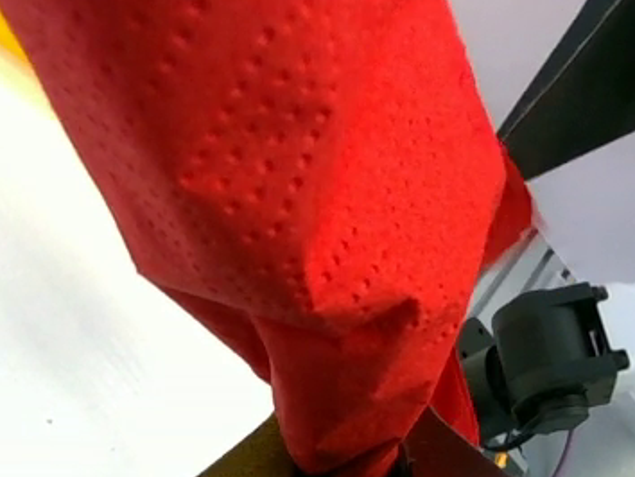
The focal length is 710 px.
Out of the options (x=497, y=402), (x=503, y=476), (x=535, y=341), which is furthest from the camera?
(x=497, y=402)

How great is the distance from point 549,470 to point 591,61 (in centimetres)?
51.0

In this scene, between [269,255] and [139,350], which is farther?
[139,350]

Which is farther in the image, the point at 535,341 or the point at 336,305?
the point at 535,341

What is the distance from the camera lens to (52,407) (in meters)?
0.36

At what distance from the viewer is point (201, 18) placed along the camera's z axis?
0.05 metres

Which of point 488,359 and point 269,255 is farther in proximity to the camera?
point 488,359

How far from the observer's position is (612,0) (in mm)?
151

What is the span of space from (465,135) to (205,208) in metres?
0.04

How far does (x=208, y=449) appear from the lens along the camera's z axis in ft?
1.31

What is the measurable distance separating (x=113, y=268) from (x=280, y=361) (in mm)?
363

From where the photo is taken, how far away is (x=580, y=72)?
156 mm

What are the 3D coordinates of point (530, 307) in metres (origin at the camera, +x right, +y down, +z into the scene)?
(0.138, 0.045, 0.446)

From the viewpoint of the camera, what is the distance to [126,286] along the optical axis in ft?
1.39

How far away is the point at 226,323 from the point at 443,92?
0.119ft

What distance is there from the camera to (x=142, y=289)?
428 mm

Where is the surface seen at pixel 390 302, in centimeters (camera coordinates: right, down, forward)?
(0.8, 0.7, 7.6)

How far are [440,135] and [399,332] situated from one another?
23 mm

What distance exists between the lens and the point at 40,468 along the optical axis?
1.119ft

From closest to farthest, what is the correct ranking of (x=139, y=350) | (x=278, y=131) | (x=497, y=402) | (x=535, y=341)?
(x=278, y=131)
(x=139, y=350)
(x=535, y=341)
(x=497, y=402)

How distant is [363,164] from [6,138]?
40.0 centimetres

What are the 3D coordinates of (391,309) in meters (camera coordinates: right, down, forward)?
(0.008, 0.008, 0.077)

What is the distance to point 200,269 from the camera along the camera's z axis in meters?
0.07
